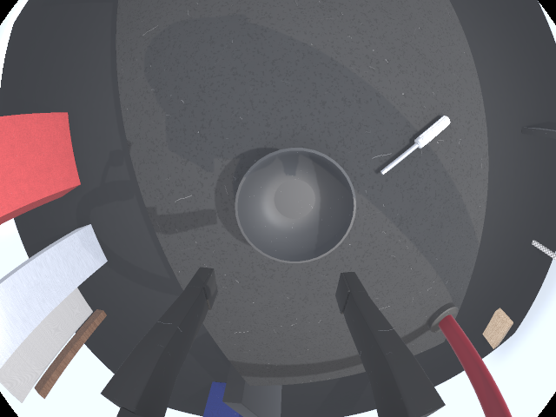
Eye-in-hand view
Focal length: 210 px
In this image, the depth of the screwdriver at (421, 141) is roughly 23 centimeters.
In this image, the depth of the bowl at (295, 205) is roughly 28 centimeters.
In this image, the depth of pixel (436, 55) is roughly 19 centimeters.
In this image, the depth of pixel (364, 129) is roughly 24 centimeters.
